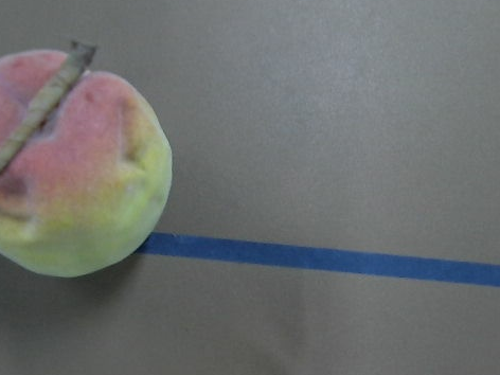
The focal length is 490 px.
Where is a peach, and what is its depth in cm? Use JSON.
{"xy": [79, 197], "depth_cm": 15.3}
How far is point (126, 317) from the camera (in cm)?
21.3
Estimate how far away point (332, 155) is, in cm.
22.7
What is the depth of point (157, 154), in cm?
17.0
